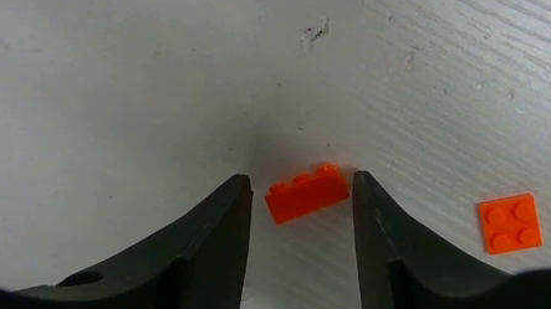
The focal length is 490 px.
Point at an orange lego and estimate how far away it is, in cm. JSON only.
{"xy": [510, 225], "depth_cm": 14.6}
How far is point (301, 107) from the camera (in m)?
0.152
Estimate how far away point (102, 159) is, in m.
0.160
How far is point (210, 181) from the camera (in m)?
0.157
